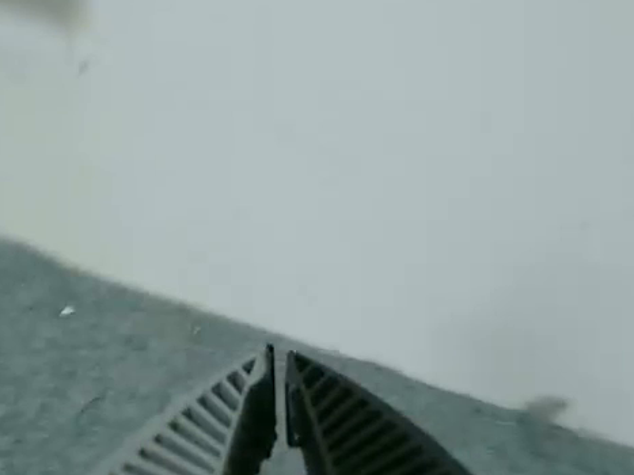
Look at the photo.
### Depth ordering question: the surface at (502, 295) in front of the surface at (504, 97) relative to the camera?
nope

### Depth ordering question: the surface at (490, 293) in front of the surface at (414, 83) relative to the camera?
nope

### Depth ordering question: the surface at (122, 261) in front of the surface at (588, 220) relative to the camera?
nope

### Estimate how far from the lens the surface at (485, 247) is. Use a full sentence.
Along the camera's viewing axis, the surface at (485, 247) is 399 millimetres out.

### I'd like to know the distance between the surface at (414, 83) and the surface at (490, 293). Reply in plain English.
Straight-line distance, the surface at (414, 83) to the surface at (490, 293): 153 millimetres.

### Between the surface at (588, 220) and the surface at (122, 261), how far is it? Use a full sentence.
The surface at (122, 261) and the surface at (588, 220) are 357 millimetres apart.

